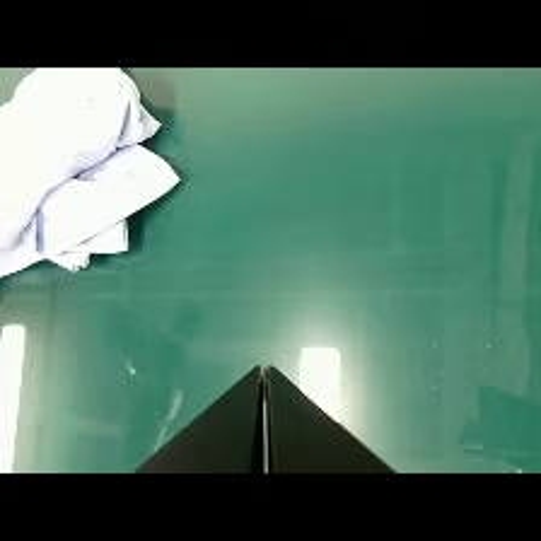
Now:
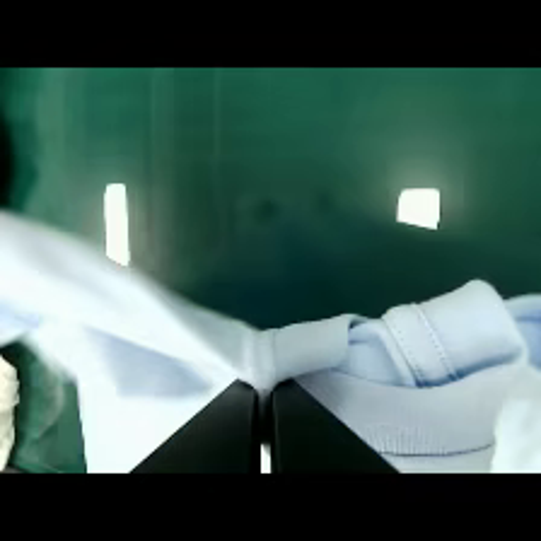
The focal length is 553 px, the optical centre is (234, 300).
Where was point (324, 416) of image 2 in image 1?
on the gripper
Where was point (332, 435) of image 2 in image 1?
on the gripper
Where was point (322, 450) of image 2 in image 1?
on the gripper
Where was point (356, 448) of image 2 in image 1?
on the gripper
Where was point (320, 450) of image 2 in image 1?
on the gripper
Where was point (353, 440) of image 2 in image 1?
on the gripper
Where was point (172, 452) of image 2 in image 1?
on the gripper
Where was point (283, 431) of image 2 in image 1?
on the gripper
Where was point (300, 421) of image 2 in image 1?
on the gripper
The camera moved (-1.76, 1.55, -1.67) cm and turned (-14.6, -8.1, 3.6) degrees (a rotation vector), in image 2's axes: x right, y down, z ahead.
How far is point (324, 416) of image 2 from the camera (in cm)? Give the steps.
Match in image 1: it moves with the camera, so can't triangulate
Depth by eye ~ 12.7 cm
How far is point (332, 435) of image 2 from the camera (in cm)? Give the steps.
Match in image 1: it moves with the camera, so can't triangulate
Depth by eye ~ 11.7 cm
